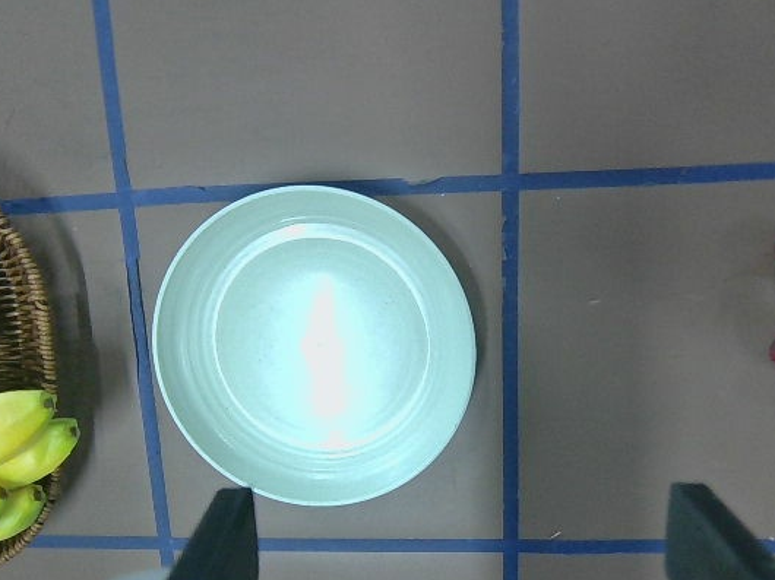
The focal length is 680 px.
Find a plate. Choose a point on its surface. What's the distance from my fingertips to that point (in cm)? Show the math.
Where the fingertips would meet: pixel (460, 501), depth ~ 15.9 cm
Plate: pixel (313, 326), depth ~ 42.8 cm
Forward = object depth - fingertip depth = 42.8 - 15.9 = 26.9 cm
Right of the fingertips ~ -7.2 cm
Down from the fingertips ~ -4.5 cm
Straight-line distance = sqrt(forward**2 + right**2 + down**2) = sqrt(26.9**2 + (-7.2)**2 + (-4.5)**2) = 28.2 cm
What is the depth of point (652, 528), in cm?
44.4
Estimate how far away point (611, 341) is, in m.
0.42
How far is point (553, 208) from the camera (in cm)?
40.6
